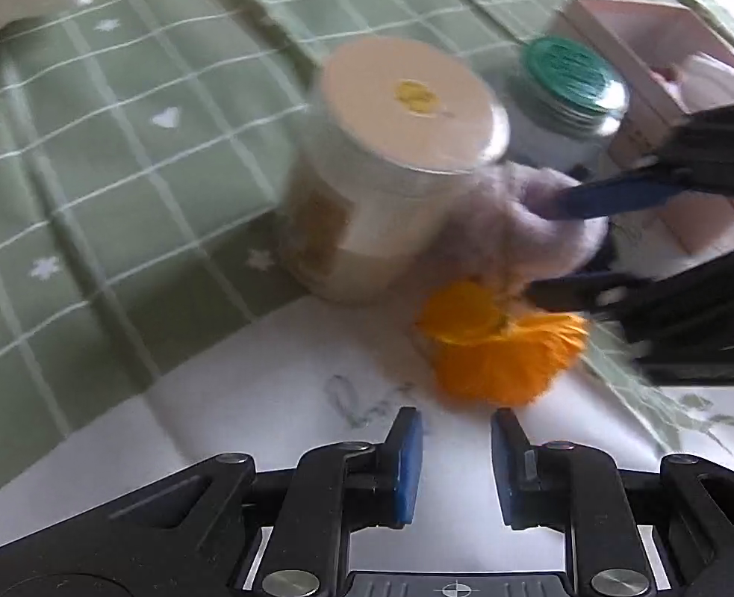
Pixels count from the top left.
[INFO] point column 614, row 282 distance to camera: 179 mm.
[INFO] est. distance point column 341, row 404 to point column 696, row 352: 139 mm.
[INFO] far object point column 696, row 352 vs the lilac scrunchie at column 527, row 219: The lilac scrunchie at column 527, row 219.
